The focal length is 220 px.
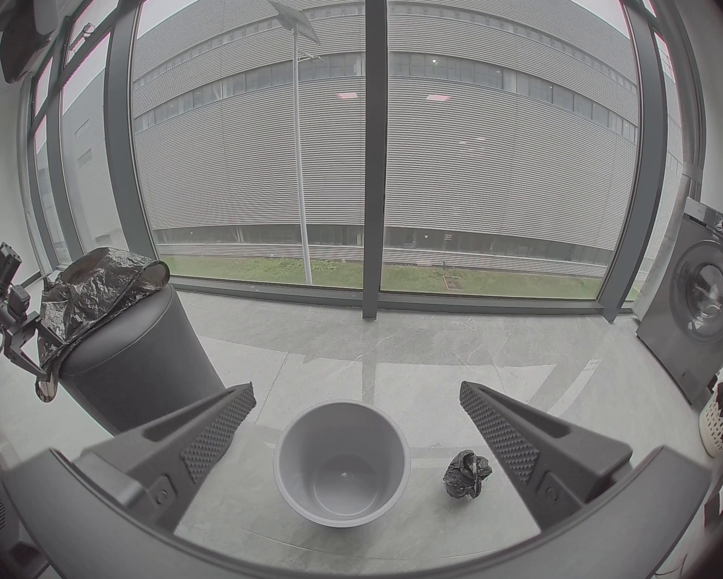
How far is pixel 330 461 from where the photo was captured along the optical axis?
474mm

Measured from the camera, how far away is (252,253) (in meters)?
1.123

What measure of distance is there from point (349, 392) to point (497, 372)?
54.9cm

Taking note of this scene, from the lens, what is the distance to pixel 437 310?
41.33 inches

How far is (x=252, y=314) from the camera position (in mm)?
985

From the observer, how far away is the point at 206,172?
88.3 cm

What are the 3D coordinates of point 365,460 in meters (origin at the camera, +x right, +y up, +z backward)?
(0.015, -0.443, -0.493)

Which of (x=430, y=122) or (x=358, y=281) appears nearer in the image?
(x=430, y=122)

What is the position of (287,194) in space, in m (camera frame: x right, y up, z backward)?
(-0.346, 0.444, -0.941)

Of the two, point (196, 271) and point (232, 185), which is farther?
point (196, 271)

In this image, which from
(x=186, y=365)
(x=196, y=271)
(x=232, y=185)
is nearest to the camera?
(x=186, y=365)

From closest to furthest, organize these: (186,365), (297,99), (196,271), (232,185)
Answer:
(186,365), (297,99), (232,185), (196,271)

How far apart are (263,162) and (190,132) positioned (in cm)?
47.4

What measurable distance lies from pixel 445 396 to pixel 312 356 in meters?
0.484

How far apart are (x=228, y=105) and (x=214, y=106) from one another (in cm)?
8.3

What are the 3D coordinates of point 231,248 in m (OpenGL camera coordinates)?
(-0.738, 0.223, -1.118)

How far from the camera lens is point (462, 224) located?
96.2cm

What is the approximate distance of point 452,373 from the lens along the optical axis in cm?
74.3

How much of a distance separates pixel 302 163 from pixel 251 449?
1.063 metres

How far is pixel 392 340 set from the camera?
880 millimetres

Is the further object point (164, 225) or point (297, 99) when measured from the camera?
point (164, 225)

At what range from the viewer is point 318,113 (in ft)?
2.402

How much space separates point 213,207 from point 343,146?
0.764m
